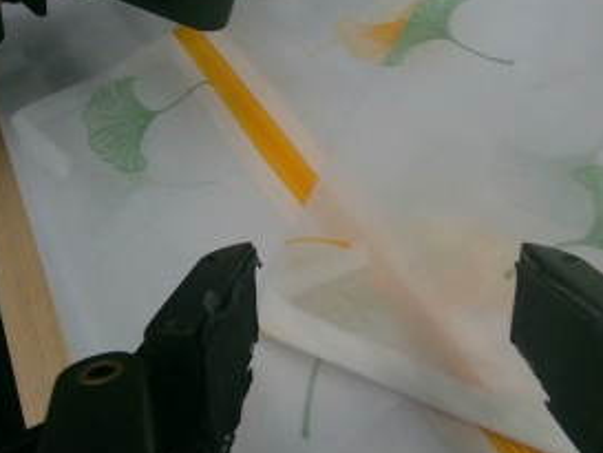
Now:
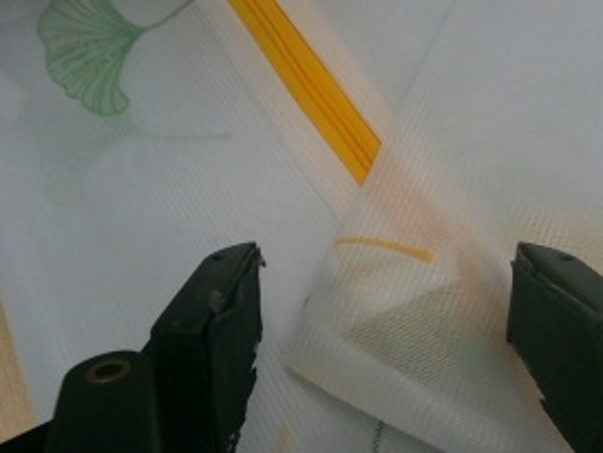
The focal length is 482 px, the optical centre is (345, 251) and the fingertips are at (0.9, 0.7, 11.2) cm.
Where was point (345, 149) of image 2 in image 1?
[294, 184]
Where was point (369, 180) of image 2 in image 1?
[309, 201]
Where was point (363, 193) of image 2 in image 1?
[305, 210]
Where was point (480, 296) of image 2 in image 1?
[385, 274]
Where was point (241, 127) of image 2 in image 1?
[224, 174]
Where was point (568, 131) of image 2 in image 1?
[448, 162]
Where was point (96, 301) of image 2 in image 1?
[121, 302]
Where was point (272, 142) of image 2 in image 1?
[245, 183]
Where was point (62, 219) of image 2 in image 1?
[98, 246]
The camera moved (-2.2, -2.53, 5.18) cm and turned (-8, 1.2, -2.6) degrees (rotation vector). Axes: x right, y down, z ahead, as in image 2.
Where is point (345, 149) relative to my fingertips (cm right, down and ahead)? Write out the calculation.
Same point in image 1: (294, 184)
Lens distortion: small
Corrected for the turn = (294, 184) rotated by (8, -1.2, 2.6) degrees = (287, 111)
Disparity in x = 287 - 345 = -58 px
Pixels from centre = 287 - 345 = -58 px
Depth = (focal length * move right - pixels from centre * move ahead) / disparity = (482 * (-2.2) - (-58) * 5.18) / (-58) = (-1060.4 - (-300.44)) / (-58) = -759.96 / (-58) = 13.1 cm
Right of the camera = (x - centre x) * depth / focal length = (345 - 345) * 13.1 / 482 = 0.0 cm
Down from the camera = (y - centre y) * depth / focal length = (149 - 251) * 13.1 / 482 = -2.8 cm
From the fingertips = (right, down, depth) - fingertips = (0.0, -2.8, 13.1) - (0.9, 0.7, 11.2) = (-0.9, -3.5, 1.9) cm
Between the fingers? no
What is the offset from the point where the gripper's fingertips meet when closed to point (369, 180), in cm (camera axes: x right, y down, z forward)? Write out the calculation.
Same point in image 1: (309, 201)
Lens distortion: small
Corrected for the turn = (309, 201) rotated by (8, -1.2, 2.6) degrees = (302, 130)
Disparity in x = 302 - 369 = -67 px
Pixels from centre = 302 - 345 = -43 px
Depth = (focal length * move right - pixels from centre * move ahead) / disparity = (482 * (-2.2) - (-43) * 5.18) / (-67) = (-1060.4 - (-222.74)) / (-67) = -837.66 / (-67) = 12.5 cm
Right of the camera = (x - centre x) * depth / focal length = (369 - 345) * 12.5 / 482 = 0.6 cm
Down from the camera = (y - centre y) * depth / focal length = (180 - 251) * 12.5 / 482 = -1.8 cm
From the fingertips = (right, down, depth) - fingertips = (0.6, -1.8, 12.5) - (0.9, 0.7, 11.2) = (-0.3, -2.5, 1.3) cm
Between the fingers? no
